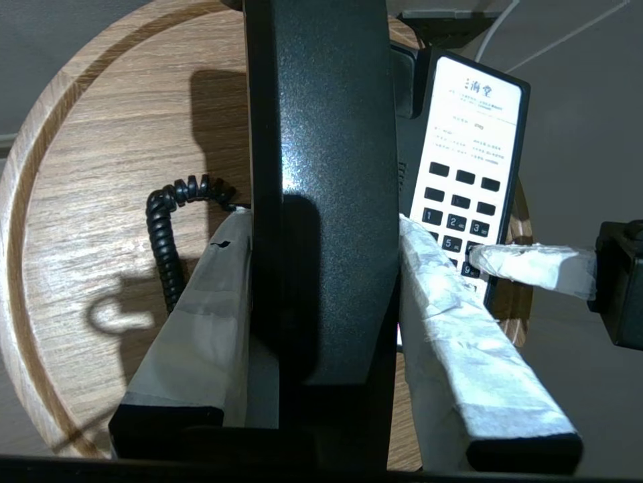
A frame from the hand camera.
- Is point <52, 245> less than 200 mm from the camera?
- No.
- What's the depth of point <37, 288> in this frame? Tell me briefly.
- It's roughly 254 mm from the lens.
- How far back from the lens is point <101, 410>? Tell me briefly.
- It's roughly 266 mm from the lens.
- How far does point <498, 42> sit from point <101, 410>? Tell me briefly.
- The distance is about 751 mm.
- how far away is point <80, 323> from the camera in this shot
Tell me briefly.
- It's about 264 mm away.
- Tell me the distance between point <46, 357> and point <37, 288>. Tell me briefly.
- My estimate is 44 mm.
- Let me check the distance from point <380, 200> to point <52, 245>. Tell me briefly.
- About 230 mm apart.
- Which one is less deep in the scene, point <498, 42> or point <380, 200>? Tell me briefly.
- I'd say point <380, 200>.
